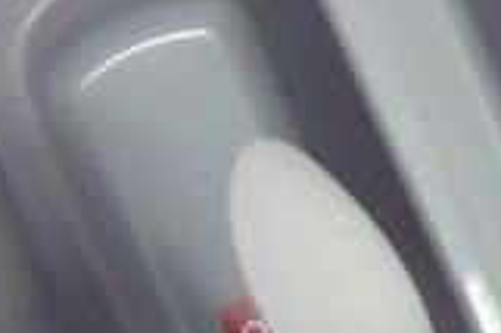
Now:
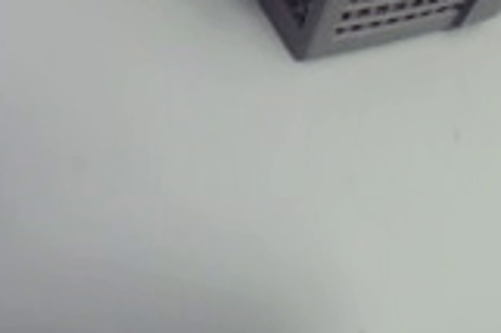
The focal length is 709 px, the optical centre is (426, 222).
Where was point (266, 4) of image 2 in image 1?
out of view
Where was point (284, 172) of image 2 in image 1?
out of view
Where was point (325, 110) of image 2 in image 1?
out of view
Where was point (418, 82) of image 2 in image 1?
out of view
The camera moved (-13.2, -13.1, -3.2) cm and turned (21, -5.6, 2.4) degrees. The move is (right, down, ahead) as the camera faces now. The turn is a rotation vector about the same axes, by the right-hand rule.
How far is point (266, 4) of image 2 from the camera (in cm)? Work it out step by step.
Same point in image 1: out of view, so can't triangulate
Estimated depth ≈ 23.4 cm
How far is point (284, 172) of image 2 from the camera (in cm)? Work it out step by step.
Same point in image 1: out of view, so can't triangulate
Estimated depth ≈ 21.7 cm
